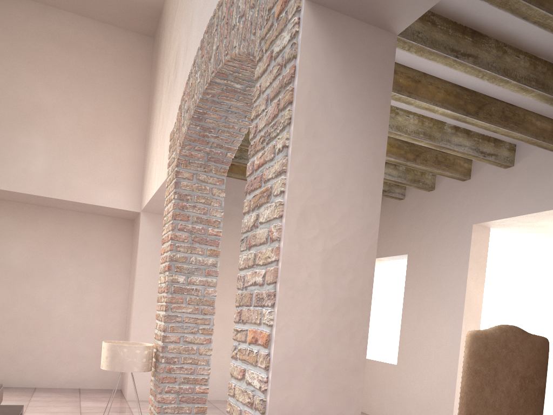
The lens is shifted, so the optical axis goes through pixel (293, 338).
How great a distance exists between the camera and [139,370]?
375cm

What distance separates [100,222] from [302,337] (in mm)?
5359

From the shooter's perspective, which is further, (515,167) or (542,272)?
(542,272)

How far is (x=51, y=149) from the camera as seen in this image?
5382 millimetres

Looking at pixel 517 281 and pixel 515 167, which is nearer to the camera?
pixel 515 167

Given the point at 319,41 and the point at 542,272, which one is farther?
the point at 542,272

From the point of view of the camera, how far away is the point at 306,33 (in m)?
1.68

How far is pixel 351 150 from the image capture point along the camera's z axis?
5.85ft

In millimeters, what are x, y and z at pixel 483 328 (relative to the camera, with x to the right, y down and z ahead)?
(3295, -175, 8490)

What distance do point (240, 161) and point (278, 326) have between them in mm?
3809

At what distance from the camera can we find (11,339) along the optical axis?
596 centimetres

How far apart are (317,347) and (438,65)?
2.49 meters

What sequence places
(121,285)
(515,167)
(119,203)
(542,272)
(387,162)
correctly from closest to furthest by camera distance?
(515,167) → (387,162) → (119,203) → (121,285) → (542,272)

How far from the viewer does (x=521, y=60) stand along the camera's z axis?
2.98m

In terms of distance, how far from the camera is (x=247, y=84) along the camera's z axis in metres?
2.81

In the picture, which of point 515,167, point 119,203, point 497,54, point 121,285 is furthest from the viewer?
point 121,285

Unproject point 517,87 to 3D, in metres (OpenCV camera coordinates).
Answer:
(1.40, -1.56, 3.04)

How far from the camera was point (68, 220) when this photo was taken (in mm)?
6112

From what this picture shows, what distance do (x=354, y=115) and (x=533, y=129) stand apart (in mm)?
2709

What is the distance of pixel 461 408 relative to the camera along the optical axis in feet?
10.1

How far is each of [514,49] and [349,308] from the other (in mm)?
2275

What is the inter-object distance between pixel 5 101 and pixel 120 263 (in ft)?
6.93

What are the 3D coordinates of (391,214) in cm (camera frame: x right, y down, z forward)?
(123, -156, 615)
